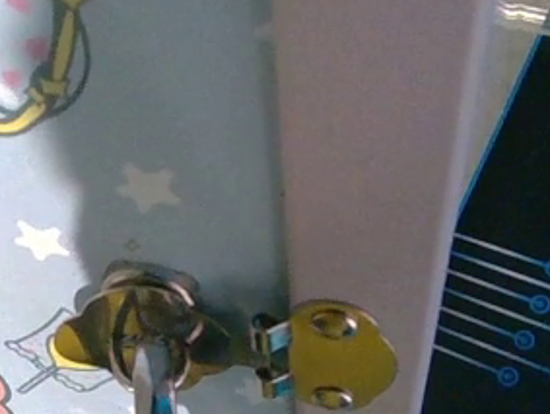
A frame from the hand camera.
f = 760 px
How far back from the lens is the point at (193, 35)? (in centimetres) Digits only.
6.8
How far does the point at (119, 282) lie from the point of view of this shot? (in centimetres) Digits only.
9.4
In this picture, how far from the camera is the point at (350, 234)? (in centimetres) Digits only.
7.8
Range to the point at (197, 103)? (in centimetres) Digits only.
7.3
Let me know the depth of the point at (43, 70). (in centimetres) Digits only.
7.6
Could you estimate how far the point at (366, 228) is from the camera? (in centimetres) Digits only.
7.7
Distance of the point at (249, 166) from the lens? (in centimetres) Digits only.
7.7
